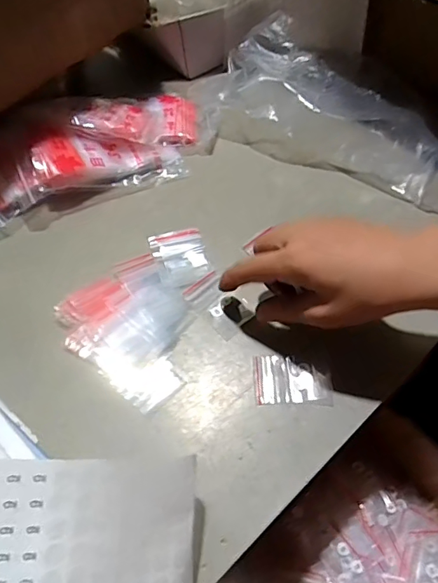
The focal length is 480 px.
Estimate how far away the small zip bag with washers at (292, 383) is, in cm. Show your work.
Edges: (253, 381), (330, 380)
Real size ≈ 6.0 cm
Size in the image = √((330 − 253)² + (381 − 380)²) = 77 px
Distance = focal length × real size ÷ size in the image = 480 × 6.0 ÷ 77 = 37.4 cm
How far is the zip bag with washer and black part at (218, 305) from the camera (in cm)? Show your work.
Edges: (192, 284), (237, 332)
Real size ≈ 5.6 cm
Size in the image = √((237 − 192)² + (332 − 284)²) = 66 px
Distance = focal length × real size ÷ size in the image = 480 × 5.6 ÷ 66 = 40.7 cm
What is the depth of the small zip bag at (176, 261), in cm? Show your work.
Edges: (171, 231), (187, 285)
Real size ≈ 5.2 cm
Size in the image = √((187 − 171)² + (285 − 231)²) = 56 px
Distance = focal length × real size ÷ size in the image = 480 × 5.2 ÷ 56 = 44.6 cm
